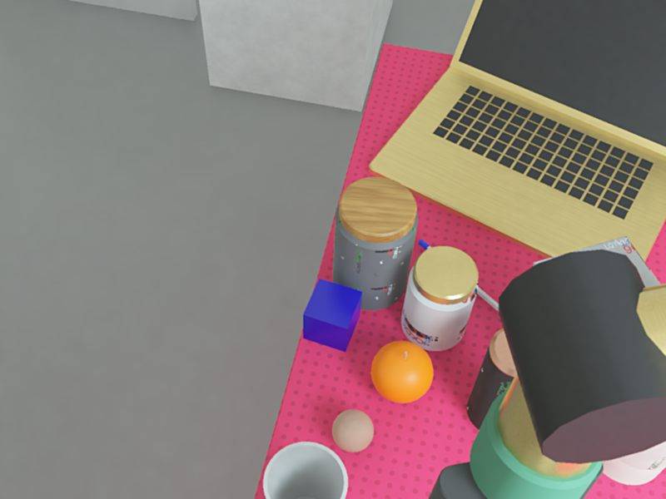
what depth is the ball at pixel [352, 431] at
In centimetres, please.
76.0 cm
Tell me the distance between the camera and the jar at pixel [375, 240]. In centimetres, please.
78.3 cm
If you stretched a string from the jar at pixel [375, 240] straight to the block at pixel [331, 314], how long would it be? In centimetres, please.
9.8 cm
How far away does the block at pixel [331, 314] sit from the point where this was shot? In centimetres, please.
82.5 cm
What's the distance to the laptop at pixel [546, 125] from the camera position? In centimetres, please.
105.3 cm
